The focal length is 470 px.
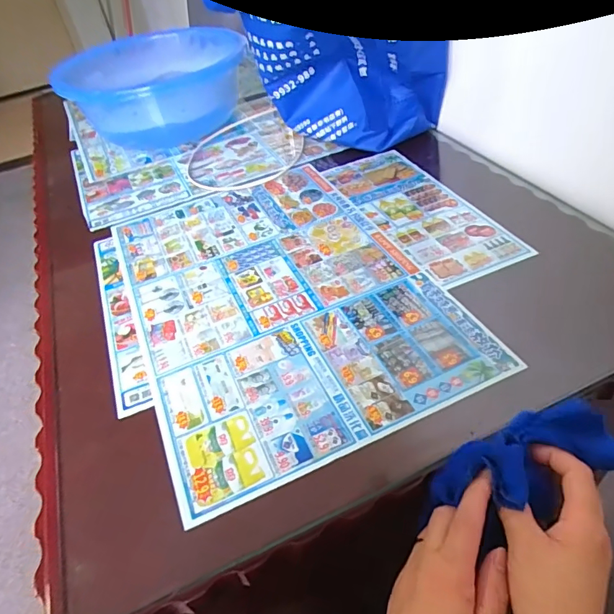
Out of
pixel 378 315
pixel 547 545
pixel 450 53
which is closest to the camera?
pixel 547 545

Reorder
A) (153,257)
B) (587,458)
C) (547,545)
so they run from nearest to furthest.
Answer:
(547,545), (587,458), (153,257)

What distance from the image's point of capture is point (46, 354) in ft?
1.57

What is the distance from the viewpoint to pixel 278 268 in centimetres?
52.6

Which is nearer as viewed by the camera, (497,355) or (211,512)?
(211,512)

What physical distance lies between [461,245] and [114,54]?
0.74 m

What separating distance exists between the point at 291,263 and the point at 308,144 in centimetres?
29.8

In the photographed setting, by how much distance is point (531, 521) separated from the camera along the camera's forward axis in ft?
1.00

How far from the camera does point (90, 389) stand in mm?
425

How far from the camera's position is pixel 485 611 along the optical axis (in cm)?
28.1

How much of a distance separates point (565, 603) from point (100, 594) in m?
0.29

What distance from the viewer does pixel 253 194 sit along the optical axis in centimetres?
65.4

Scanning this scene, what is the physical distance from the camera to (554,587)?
0.897 feet

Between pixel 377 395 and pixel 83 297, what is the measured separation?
0.35 m

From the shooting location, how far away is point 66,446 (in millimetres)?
391

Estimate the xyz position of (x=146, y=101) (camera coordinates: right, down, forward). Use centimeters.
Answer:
(-26.3, -33.8, 77.6)

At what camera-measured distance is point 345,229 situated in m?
0.57

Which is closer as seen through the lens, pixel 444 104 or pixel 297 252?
pixel 297 252

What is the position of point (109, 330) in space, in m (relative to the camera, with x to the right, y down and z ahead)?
(-0.203, 0.024, 0.485)

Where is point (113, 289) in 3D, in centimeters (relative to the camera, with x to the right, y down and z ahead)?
(-21.9, -1.9, 53.5)

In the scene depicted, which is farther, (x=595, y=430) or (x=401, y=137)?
(x=401, y=137)

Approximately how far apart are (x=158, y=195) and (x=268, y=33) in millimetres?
265

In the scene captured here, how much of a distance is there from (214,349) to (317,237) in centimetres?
19.4
